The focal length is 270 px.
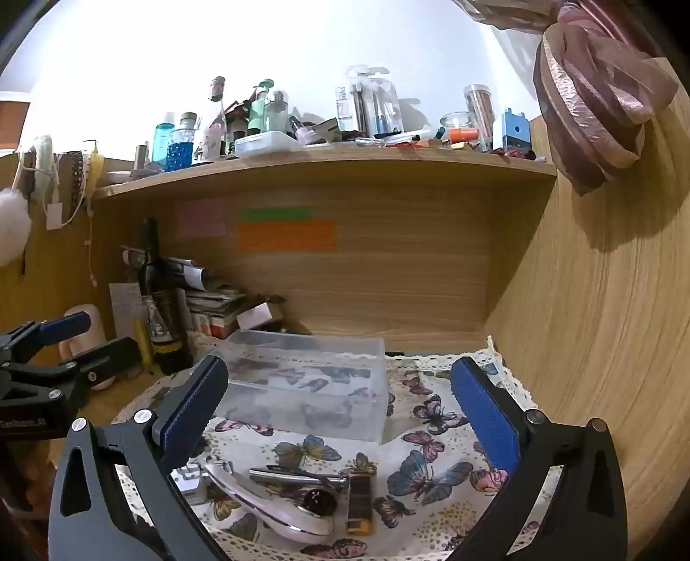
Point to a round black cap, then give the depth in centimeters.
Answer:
(319, 501), 18.6 centimeters

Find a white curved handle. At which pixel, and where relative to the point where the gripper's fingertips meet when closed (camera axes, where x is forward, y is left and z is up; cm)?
[268, 505], offset (3.8, 6.2, -15.4)

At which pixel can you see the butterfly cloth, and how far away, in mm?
[436,436], 289 mm

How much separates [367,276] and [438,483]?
387 millimetres

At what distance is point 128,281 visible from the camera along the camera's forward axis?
0.453m

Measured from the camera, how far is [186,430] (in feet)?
0.220

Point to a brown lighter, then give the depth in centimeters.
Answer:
(359, 503), 19.4 centimeters

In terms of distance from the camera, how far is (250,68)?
449mm

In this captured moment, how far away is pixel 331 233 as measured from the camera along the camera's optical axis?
507 millimetres

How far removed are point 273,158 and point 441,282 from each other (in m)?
0.385

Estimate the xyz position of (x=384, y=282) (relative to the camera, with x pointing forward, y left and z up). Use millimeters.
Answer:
(518, -91, 7)

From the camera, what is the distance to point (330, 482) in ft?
0.713

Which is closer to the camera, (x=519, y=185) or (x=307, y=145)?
(x=307, y=145)

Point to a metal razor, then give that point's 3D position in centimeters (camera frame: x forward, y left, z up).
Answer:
(298,476), at (22.7, 4.2, -20.0)

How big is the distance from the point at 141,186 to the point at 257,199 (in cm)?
24.4

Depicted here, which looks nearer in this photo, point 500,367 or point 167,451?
point 167,451

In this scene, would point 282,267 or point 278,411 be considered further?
point 282,267

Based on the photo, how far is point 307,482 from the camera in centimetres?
22.0

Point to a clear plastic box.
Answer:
(306,384)

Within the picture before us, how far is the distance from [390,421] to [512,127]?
0.458 metres

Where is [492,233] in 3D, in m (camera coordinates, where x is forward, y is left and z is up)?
(0.460, -0.307, 0.104)

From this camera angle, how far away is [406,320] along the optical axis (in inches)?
20.88

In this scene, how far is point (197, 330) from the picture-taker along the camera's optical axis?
467 millimetres
